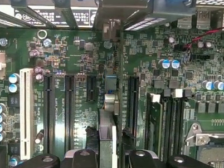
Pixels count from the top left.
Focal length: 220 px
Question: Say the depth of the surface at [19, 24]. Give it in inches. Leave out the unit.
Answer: 6.9

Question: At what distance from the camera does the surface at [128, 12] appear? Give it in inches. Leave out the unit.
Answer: 4.5

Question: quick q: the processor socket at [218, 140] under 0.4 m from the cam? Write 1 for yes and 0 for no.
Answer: 1

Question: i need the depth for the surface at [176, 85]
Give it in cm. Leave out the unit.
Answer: 22.3

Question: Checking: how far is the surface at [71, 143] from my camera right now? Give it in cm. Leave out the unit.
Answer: 22.2

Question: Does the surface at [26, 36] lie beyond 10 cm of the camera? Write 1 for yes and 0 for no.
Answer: 1

